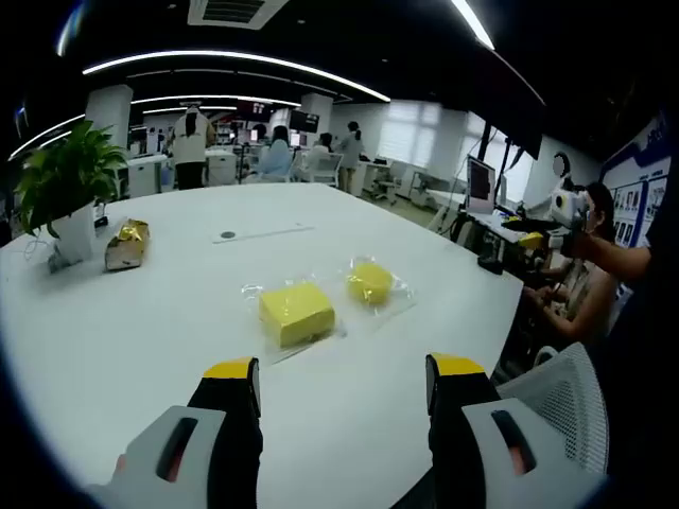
- What would you say the width of the rounder block at (370, 282) is? Reply in plain English.
- The rounder block at (370, 282) has a width of 7.9 centimetres.
- Say the depth of the square block at (296, 314). Reply in plain English.
- The camera is separated from the square block at (296, 314) by 27.4 centimetres.
- If I'm looking through this camera, how far away is the rounder block at (370, 282)? Reply in plain English.
- The range from the camera to the rounder block at (370, 282) is 37.4 centimetres.
